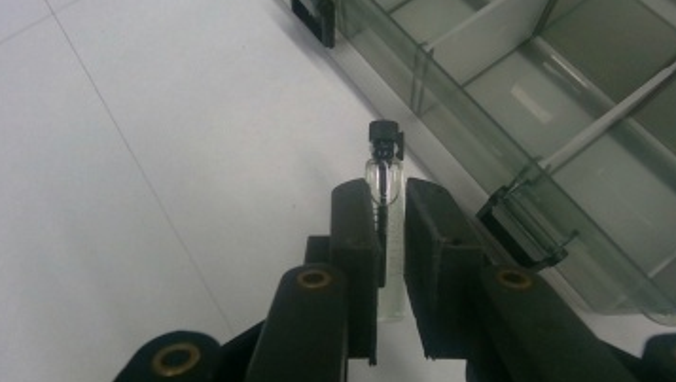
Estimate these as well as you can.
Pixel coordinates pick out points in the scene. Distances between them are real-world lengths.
Based on this photo, what's the distance between point x=646, y=210 and point x=72, y=174? Tell me briefly. Around 220 mm.
Tell me the distance from the viewpoint to the vial. Answer in a sentence. Write none for anything that's not in the picture. I'd estimate 93 mm.
How far off is point x=391, y=311 from whoever took this picture? Tell me briefly. Around 90 mm.
